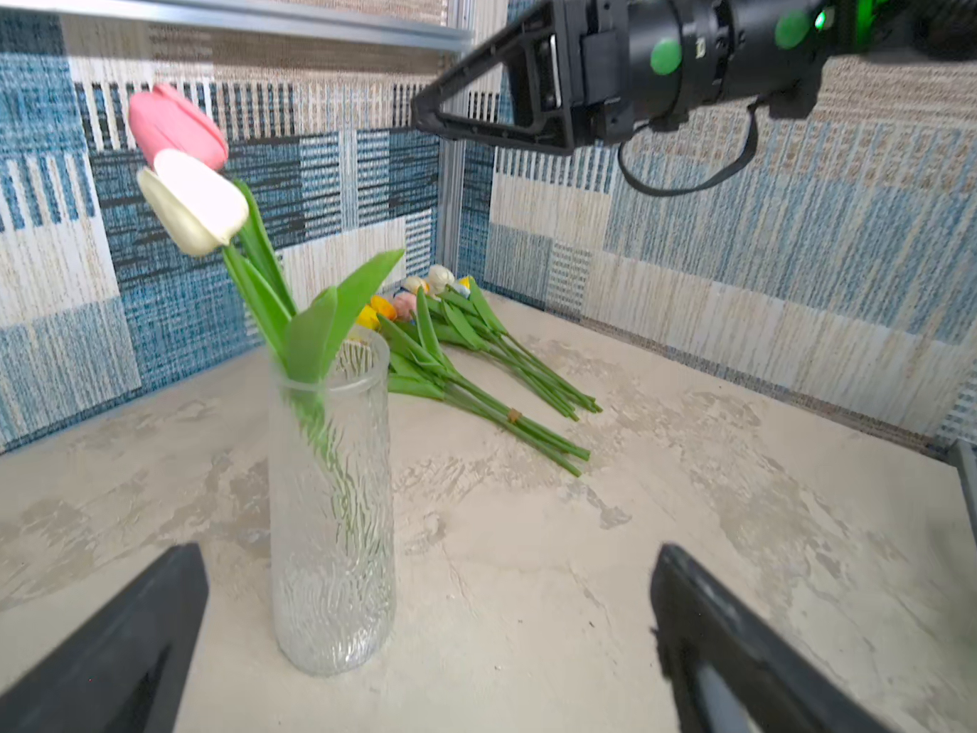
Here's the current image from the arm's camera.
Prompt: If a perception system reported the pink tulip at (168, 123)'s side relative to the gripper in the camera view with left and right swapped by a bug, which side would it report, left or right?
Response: right

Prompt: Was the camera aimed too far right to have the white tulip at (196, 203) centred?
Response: yes

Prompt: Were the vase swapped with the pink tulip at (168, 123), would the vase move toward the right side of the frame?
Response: no

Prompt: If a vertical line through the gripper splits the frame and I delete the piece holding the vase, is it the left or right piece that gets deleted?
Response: left

